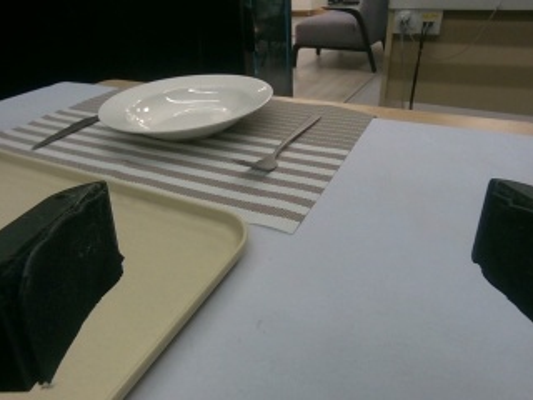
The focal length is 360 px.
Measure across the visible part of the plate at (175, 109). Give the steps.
Actual size ≈ 19.8 cm
Edges: (101, 119), (270, 95)
Size in pixels = √((270 − 101)² + (119 − 95)²) = 171 px
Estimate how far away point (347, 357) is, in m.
0.186
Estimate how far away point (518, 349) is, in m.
0.182
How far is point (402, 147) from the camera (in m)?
0.385
